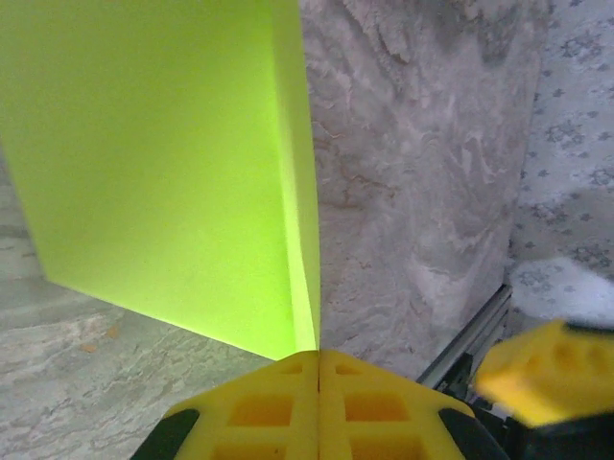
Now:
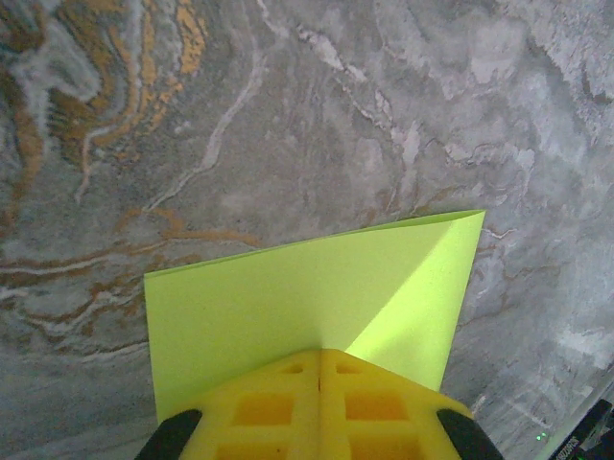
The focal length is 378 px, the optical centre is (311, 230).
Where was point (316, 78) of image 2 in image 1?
out of view
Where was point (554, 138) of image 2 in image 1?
[364, 73]
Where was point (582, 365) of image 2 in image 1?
[437, 304]
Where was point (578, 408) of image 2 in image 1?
[444, 353]
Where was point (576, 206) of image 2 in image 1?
[396, 140]
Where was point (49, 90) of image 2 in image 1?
out of view
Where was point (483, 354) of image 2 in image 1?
[336, 242]
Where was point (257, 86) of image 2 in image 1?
out of view
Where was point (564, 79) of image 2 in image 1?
[364, 31]
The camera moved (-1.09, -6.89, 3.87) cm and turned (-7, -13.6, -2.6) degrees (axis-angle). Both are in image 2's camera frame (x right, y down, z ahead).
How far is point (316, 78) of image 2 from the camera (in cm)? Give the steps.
Same point in image 1: out of view, so can't triangulate
Depth by eye ≈ 6.8 cm
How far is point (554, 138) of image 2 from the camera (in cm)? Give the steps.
Same point in image 1: (364, 73)
Lens distortion: small
Corrected for the turn = (364, 73) rotated by (7, 13.6, 2.6) degrees = (477, 7)
Parallax in y = 7 - 138 = -131 px
Pixels from centre = 7 - 230 = -223 px
Depth = (focal length × move down - pixels from centre × move ahead) / parallax = (378 × (-6.89) - (-223) × 3.87) / (-131) = (-2604.42 - (-863.01)) / (-131) = -1741.41 / (-131) = 13.3 cm
